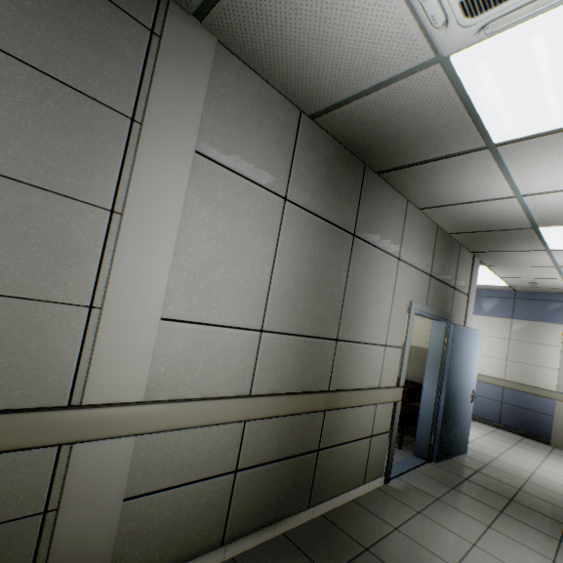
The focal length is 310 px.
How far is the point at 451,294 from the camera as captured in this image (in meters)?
4.76

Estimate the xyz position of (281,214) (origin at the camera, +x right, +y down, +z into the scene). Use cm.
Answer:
(0, -50, 235)

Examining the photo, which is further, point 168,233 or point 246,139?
point 246,139

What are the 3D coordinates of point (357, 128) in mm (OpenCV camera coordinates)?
(598, -1202, 2503)

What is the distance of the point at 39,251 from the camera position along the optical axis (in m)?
1.39

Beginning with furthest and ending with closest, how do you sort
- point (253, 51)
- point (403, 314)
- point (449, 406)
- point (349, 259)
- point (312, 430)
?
point (449, 406) → point (403, 314) → point (349, 259) → point (312, 430) → point (253, 51)

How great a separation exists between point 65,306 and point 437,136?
8.85 feet

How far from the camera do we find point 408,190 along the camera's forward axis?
340 cm

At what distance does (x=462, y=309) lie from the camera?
203 inches

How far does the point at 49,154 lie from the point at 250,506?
253 cm

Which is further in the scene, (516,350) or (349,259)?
(516,350)

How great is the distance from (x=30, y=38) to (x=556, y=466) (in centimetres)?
814

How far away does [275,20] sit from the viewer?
1721 mm

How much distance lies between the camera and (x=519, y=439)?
659cm

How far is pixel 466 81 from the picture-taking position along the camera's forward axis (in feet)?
6.20

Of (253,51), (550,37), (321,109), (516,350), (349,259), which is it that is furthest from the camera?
(516,350)

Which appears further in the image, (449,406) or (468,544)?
(449,406)

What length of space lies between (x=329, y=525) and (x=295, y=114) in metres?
3.43

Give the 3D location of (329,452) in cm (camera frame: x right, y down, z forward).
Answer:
(45, 161, 288)

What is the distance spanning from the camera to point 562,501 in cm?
397

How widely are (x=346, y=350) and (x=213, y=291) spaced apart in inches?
62.6

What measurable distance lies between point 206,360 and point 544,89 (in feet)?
8.44

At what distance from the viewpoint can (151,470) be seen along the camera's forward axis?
1761mm
